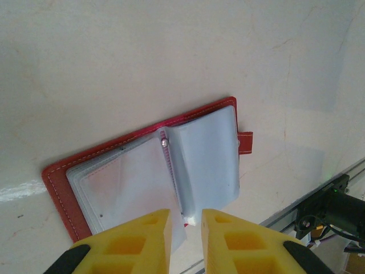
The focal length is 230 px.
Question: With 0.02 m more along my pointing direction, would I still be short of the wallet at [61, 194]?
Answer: yes

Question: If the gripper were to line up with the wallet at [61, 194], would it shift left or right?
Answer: left

